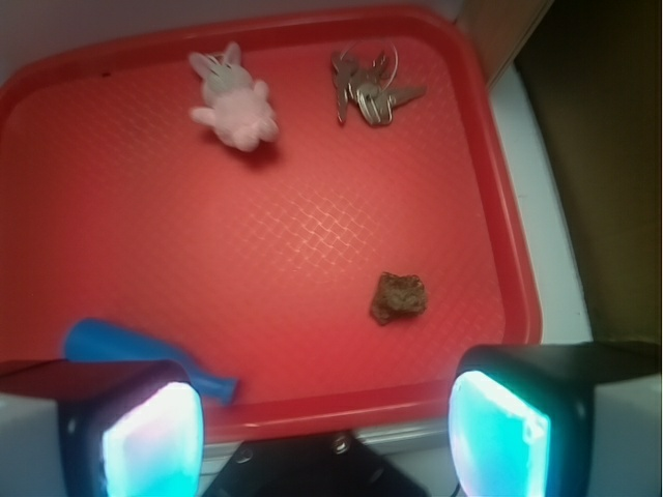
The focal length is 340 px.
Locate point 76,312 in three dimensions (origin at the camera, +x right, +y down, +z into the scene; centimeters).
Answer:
(-16.9, 4.1, 23.2)

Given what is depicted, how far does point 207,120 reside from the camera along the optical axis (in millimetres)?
234

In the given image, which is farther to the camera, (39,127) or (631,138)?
(39,127)

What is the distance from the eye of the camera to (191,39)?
0.863 ft

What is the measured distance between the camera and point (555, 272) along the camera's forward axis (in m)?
0.241

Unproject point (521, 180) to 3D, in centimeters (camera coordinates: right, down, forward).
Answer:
(15.8, -5.6, 25.3)

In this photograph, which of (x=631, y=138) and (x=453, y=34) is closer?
(x=631, y=138)

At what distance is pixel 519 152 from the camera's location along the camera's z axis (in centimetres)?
25.8

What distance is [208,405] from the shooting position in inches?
8.60

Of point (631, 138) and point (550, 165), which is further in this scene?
point (550, 165)

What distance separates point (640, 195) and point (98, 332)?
34.0cm

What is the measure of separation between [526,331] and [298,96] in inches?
9.29

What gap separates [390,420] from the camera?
0.681ft

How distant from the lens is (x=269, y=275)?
238 millimetres

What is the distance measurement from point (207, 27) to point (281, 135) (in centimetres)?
11.2

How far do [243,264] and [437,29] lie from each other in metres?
0.244

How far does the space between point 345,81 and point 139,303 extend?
226mm

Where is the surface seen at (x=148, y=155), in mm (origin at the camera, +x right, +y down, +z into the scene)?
(-126, -74, 254)

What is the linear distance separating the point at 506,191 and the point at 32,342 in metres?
0.354

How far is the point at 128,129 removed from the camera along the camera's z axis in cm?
25.8

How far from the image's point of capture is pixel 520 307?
225 mm
